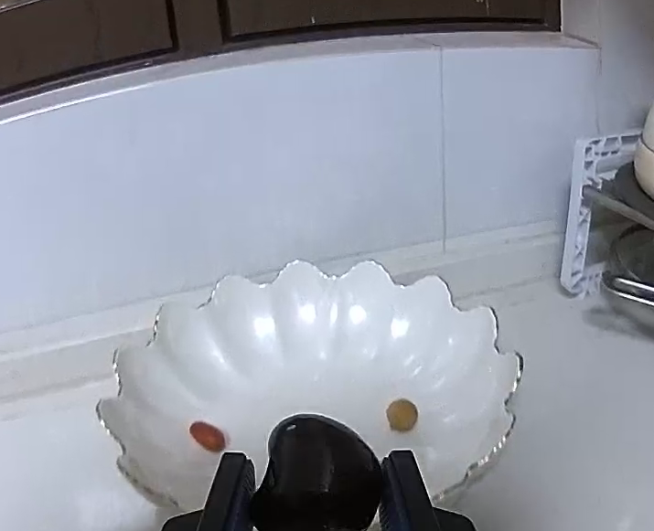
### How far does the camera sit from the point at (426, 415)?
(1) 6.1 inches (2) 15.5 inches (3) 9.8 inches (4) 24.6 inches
2

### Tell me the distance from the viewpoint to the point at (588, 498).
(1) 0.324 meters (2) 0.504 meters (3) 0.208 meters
1

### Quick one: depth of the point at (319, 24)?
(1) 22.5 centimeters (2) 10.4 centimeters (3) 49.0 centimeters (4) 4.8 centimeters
3

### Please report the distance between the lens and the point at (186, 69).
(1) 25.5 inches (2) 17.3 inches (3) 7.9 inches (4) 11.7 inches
2

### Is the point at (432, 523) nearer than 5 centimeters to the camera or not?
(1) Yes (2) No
2

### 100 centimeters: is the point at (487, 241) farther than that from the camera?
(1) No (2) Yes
1

